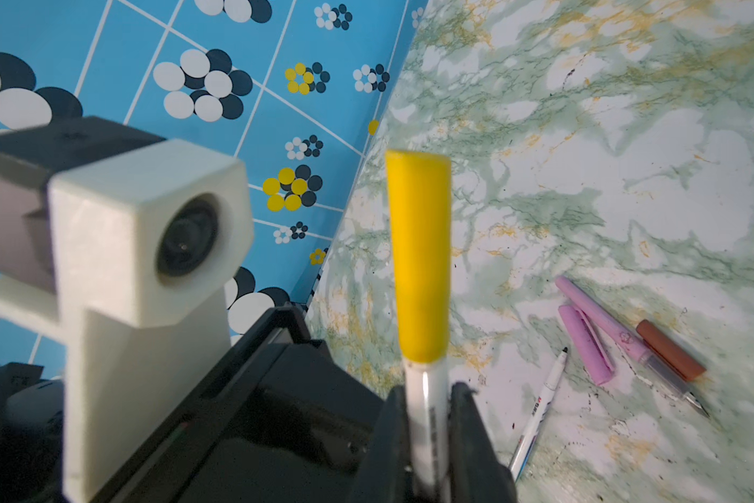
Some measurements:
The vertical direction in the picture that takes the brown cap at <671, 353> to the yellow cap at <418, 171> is up.
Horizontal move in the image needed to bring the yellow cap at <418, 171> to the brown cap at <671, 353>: right.
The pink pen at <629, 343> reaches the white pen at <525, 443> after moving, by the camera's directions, 0.063 meters left, 0.088 meters down and 0.034 meters forward.
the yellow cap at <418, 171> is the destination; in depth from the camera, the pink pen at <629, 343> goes closer
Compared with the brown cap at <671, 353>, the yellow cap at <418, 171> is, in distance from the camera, closer.
